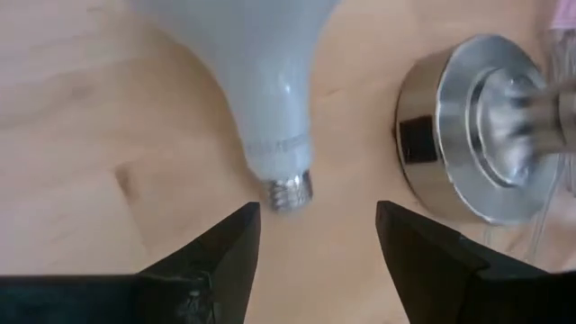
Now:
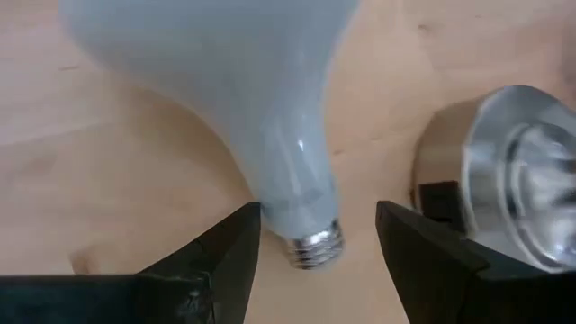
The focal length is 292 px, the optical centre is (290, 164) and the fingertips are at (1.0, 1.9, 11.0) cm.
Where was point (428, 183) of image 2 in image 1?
[407, 123]
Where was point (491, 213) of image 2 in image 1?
[461, 152]
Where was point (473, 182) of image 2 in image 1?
[444, 125]
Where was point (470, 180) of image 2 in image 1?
[441, 123]
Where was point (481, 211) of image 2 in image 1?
[451, 151]
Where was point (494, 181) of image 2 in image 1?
[462, 121]
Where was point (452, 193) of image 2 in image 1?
[427, 133]
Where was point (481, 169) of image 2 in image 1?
[450, 113]
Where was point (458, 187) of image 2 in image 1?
[432, 129]
